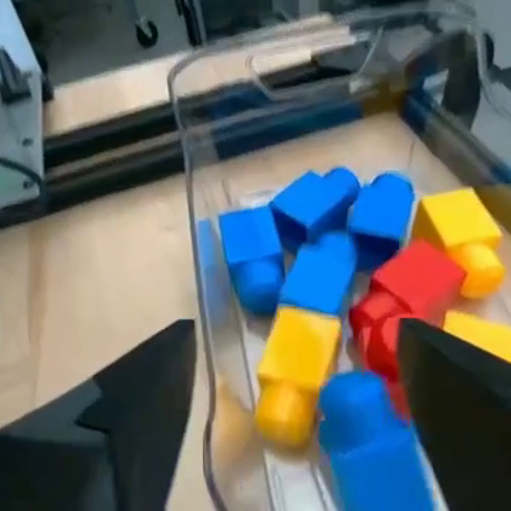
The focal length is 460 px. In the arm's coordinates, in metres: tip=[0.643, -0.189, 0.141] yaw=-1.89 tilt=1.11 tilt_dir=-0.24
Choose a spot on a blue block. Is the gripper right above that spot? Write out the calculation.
Blue block: pixel (372, 443)
Going straight down, the gripper lands at: (321, 495)
Gap right in the image: about 0.021 m
Gap up in the image: about 0.003 m
Image right, in the arm's axes = (cos(yaw), sin(yaw)) = (cos(-1.89), sin(-1.89)) = (-0.314, -0.949)
Image up, in the arm's axes = (-sin(yaw), cos(yaw)) = (0.949, -0.314)
Move = gap right * image right + gap up * image up = 0.021 * (-0.314, -0.949) + 0.003 * (0.949, -0.314) = (-0.004, -0.021) m
New position = tip + move = (0.643, -0.189) + (-0.004, -0.021) = (0.639, -0.210) m
Length of the move = sqrt((-0.004)^2 + (-0.021)^2) = 0.021 m
Lined up (within 0.02 m)? 0.021 >= 0.02, so no
